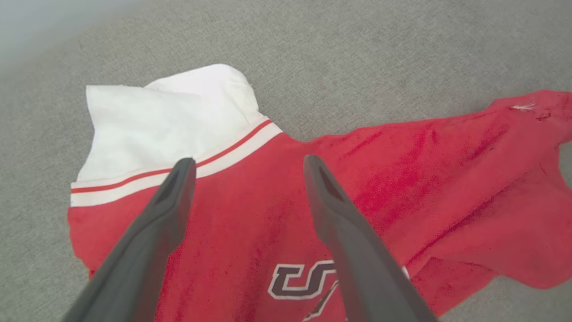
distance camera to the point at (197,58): 24.9 cm
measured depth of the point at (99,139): 19.7 cm
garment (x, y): (436,176)
